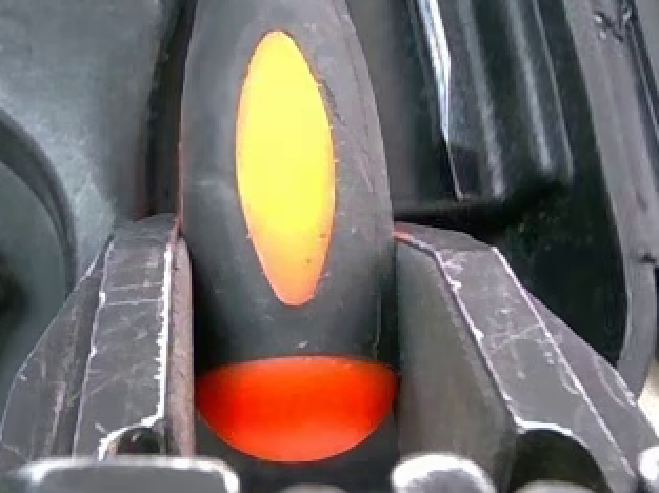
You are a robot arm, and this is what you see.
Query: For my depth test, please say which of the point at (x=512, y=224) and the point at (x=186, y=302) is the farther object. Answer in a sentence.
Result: Looking at the point at (x=512, y=224) and the point at (x=186, y=302), the one further back is the point at (x=512, y=224).
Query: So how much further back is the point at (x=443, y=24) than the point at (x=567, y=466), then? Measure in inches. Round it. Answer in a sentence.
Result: Along the optical axis, the point at (x=443, y=24) is offset behind the point at (x=567, y=466) by 3 inches.
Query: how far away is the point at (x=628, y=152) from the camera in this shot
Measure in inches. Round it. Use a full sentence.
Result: The distance between the camera and the point at (x=628, y=152) comes out to 5 inches.
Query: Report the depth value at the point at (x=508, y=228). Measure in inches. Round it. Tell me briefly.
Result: The point at (x=508, y=228) sits 5 inches from the camera.
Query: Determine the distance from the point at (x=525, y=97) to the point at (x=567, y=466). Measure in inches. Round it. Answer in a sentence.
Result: distance from the point at (x=525, y=97) to the point at (x=567, y=466) is roughly 3 inches
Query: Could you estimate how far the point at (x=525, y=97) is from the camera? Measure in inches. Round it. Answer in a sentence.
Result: The z-distance from the camera to the point at (x=525, y=97) is 5 inches.
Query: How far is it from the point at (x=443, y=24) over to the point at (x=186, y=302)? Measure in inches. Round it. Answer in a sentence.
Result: The straight-line distance between the point at (x=443, y=24) and the point at (x=186, y=302) is 3 inches.
